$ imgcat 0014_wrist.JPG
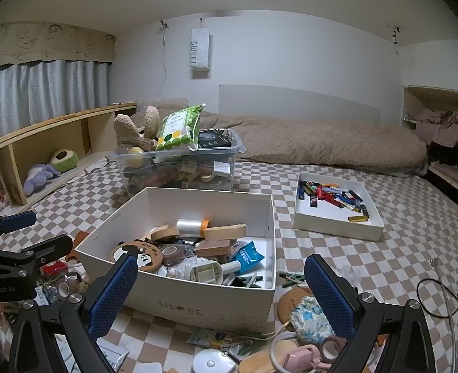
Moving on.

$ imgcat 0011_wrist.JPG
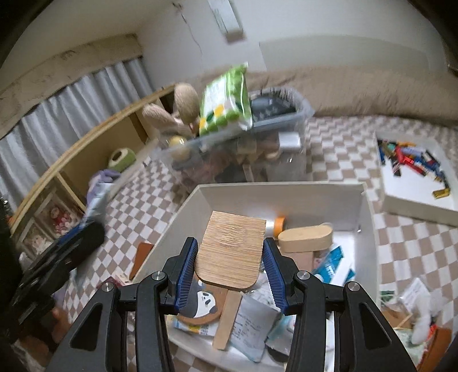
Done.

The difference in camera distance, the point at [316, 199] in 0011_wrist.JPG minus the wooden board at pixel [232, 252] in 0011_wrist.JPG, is 15cm.
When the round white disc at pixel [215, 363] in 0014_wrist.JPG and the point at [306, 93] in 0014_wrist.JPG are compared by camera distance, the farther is the point at [306, 93] in 0014_wrist.JPG.
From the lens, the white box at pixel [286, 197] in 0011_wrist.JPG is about 28cm away.
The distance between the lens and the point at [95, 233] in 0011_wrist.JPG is 10cm.
